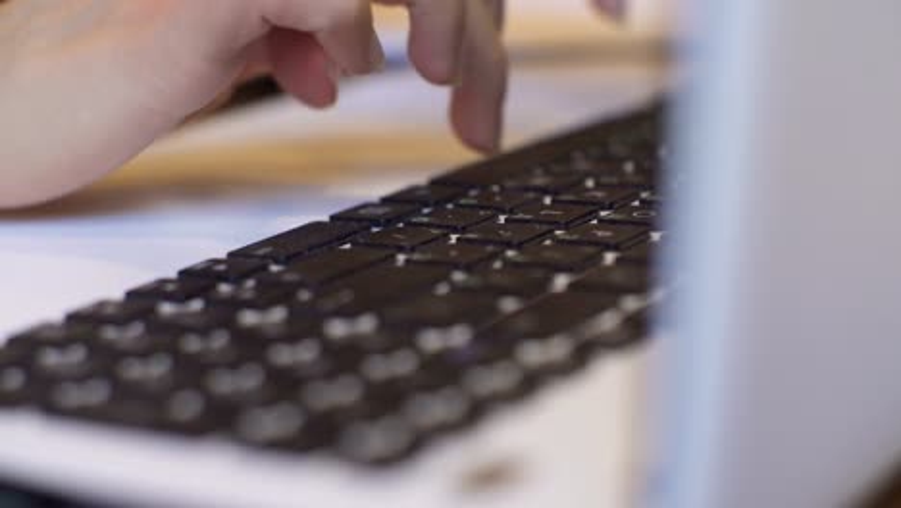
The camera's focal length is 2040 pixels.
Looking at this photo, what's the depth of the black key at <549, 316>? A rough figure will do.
41 cm.
